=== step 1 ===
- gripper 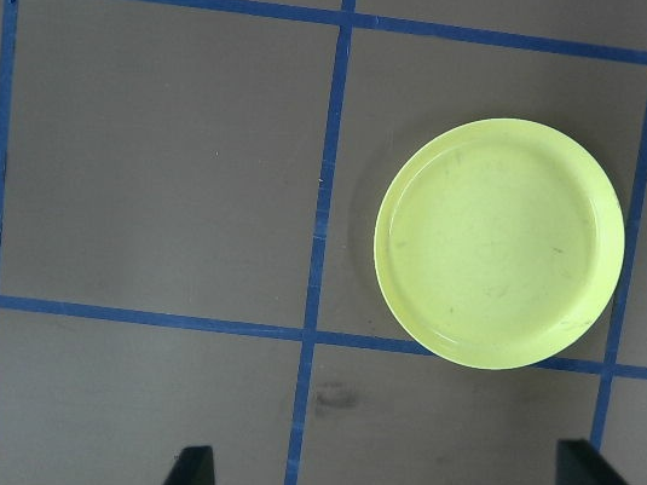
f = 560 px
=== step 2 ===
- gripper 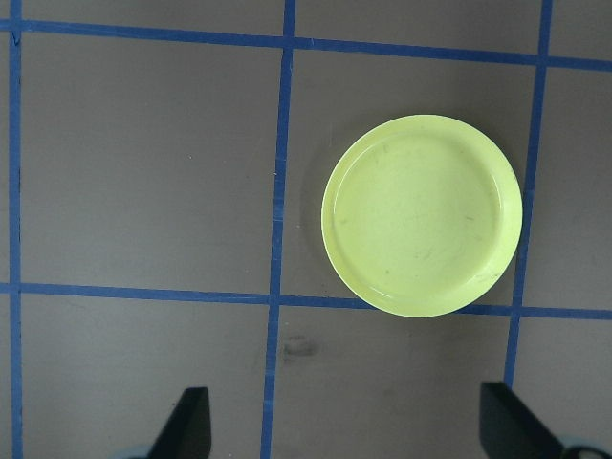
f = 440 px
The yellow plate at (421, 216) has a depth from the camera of 0.419 metres.
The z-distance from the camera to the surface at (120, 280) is 0.420 metres.
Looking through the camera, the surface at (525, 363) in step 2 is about 0.443 metres away.
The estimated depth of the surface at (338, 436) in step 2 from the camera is 0.445 metres.
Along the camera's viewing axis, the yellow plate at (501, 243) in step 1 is 0.422 metres out.
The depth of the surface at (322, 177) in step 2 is 0.415 metres.
